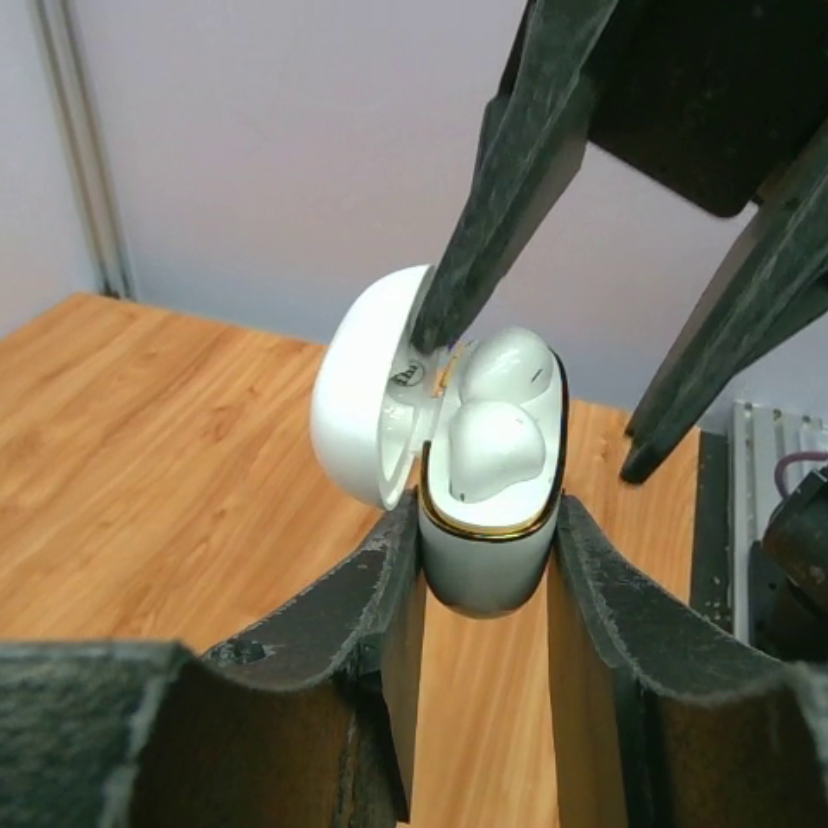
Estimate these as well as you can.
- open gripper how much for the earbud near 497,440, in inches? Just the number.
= 0.6
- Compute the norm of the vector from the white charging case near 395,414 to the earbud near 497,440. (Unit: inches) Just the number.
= 0.7
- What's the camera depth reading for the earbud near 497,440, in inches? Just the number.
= 4.4
